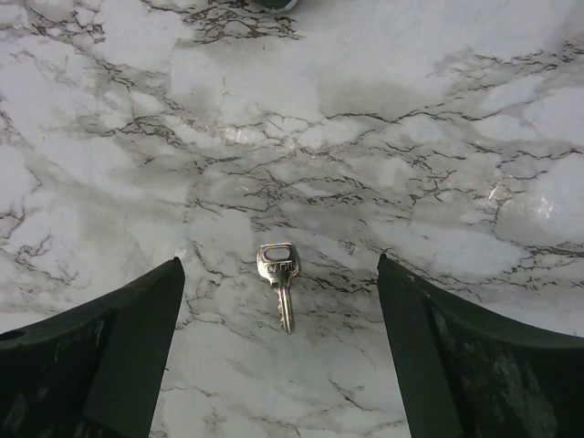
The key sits 5.9 centimeters from the gripper's fingertips.
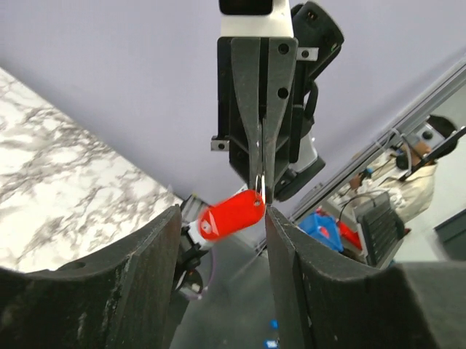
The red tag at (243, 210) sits 2.9 centimeters from the gripper's fingertips.
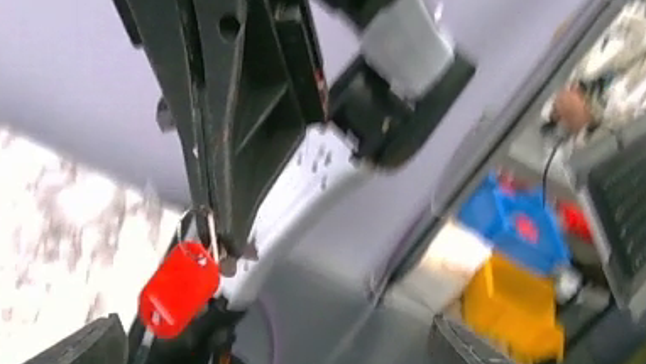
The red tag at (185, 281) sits 9.4 centimeters from the gripper's fingertips.
